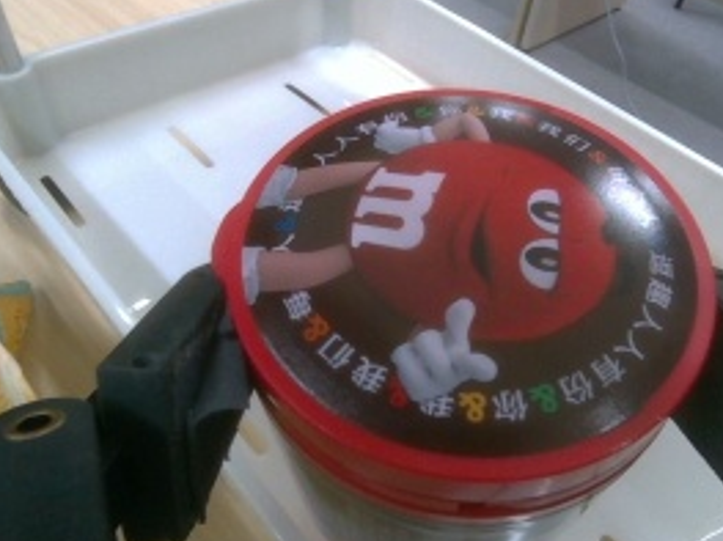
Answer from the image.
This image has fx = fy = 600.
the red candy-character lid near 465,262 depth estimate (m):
0.081
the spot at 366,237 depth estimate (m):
0.085
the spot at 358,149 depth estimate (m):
0.095
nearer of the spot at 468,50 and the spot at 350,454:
spot at 350,454
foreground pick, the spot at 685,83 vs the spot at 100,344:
spot at 100,344
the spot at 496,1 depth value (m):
1.997
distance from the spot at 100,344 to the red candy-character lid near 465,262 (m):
0.199
